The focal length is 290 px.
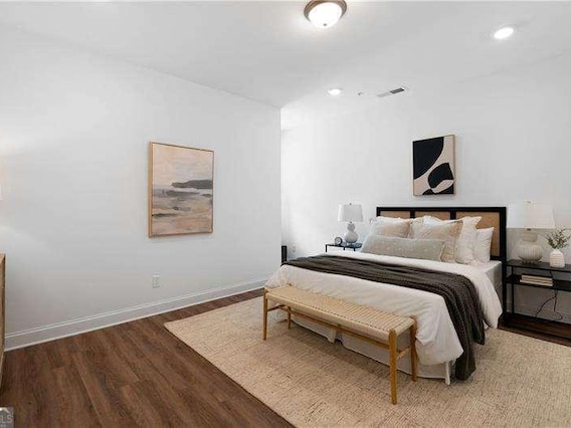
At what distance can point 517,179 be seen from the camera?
3317 mm

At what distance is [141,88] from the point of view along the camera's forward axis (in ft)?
10.1

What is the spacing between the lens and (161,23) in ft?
7.80

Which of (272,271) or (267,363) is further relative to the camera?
(272,271)

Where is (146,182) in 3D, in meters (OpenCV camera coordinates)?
(-1.55, -0.35, 3.12)

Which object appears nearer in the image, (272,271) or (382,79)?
(382,79)

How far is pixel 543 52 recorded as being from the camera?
300 cm

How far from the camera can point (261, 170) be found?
4.30 m

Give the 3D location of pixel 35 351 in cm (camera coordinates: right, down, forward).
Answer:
(-213, 117, 236)

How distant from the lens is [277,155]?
14.8 feet

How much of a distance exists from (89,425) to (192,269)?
6.59 ft

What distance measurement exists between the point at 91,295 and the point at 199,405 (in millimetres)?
1757

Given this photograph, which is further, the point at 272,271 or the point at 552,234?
the point at 272,271

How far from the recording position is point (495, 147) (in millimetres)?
3446

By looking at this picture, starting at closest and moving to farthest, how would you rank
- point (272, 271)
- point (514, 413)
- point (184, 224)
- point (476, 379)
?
point (514, 413), point (476, 379), point (184, 224), point (272, 271)

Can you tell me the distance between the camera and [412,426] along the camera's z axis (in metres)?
1.63

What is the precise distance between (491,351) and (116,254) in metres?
3.58

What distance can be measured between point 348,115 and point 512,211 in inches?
106

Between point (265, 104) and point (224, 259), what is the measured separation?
2357 millimetres

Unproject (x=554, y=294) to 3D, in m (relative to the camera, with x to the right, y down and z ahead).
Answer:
(2.77, 0.83, 3.11)

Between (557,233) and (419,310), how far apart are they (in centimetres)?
218

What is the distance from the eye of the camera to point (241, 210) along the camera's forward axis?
160 inches

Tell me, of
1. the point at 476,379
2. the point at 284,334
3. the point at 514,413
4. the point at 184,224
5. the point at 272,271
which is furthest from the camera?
the point at 272,271
